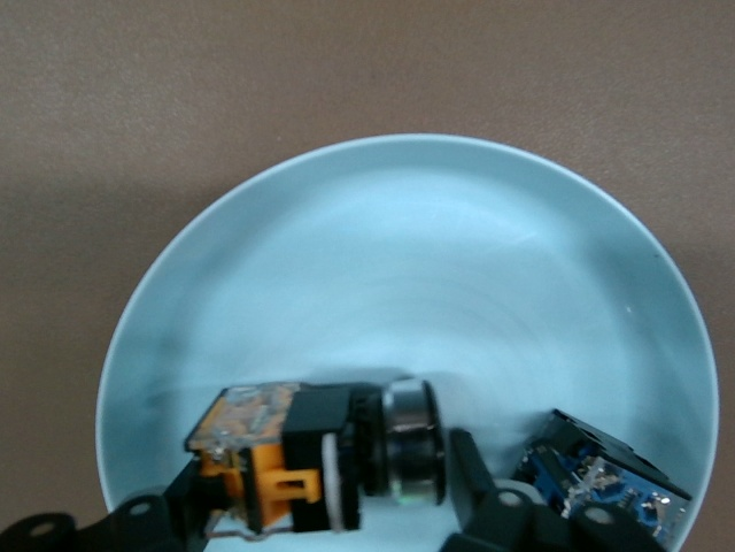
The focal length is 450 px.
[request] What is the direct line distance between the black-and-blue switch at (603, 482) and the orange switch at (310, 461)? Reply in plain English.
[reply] Estimated: 85 mm.
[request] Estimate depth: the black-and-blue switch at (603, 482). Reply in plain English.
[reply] 128 mm or so.
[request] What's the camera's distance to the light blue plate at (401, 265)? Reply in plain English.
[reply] That's 140 mm.
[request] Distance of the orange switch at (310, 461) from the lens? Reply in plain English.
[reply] Close to 113 mm.
